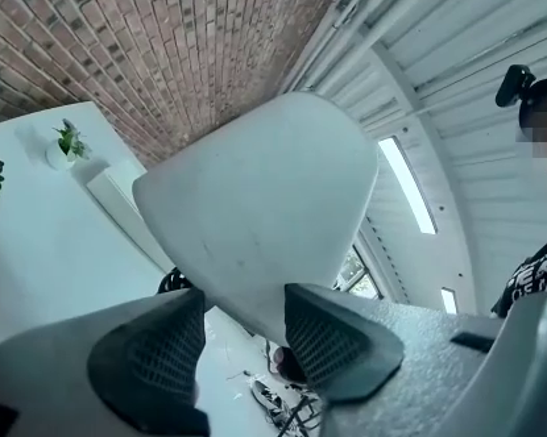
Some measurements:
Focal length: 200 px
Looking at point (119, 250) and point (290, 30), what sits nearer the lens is point (119, 250).
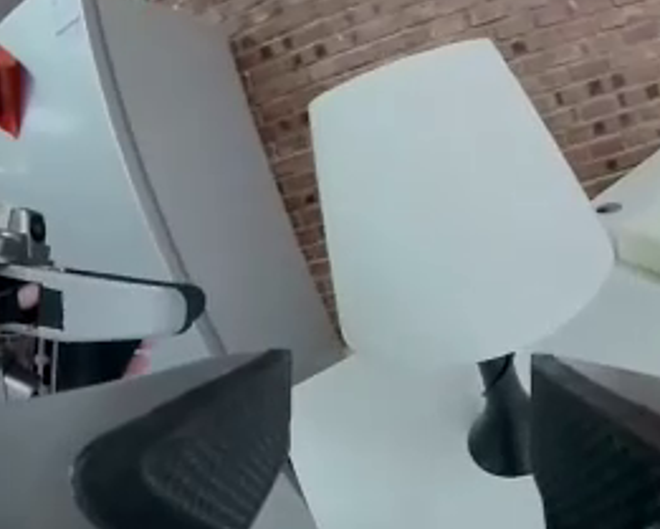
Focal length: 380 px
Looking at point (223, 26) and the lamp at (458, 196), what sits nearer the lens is the lamp at (458, 196).
